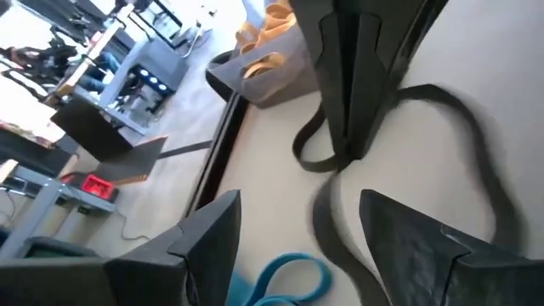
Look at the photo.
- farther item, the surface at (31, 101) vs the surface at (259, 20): surface at (31, 101)
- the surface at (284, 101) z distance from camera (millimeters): 337
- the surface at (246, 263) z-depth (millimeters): 246
